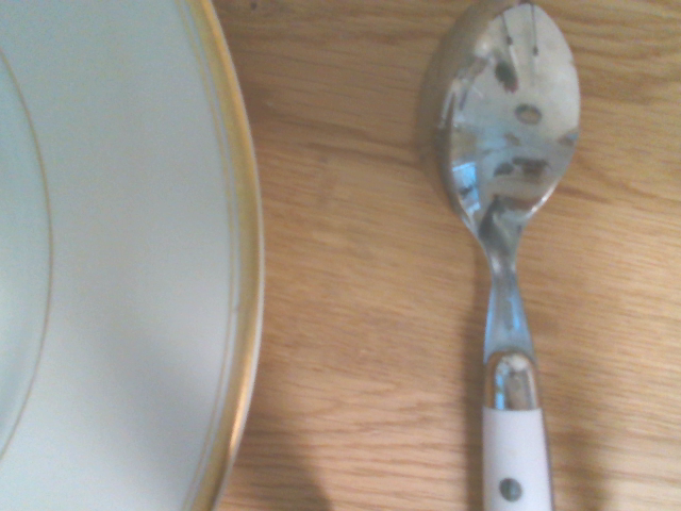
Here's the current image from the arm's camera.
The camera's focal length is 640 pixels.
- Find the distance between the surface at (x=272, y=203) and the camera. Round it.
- 15 centimetres
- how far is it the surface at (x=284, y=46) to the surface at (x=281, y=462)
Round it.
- 10 centimetres
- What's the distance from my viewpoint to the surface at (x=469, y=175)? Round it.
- 14 centimetres
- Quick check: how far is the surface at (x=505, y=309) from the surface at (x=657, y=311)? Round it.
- 4 centimetres
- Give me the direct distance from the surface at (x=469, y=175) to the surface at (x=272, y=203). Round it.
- 4 centimetres
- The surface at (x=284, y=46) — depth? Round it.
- 15 centimetres
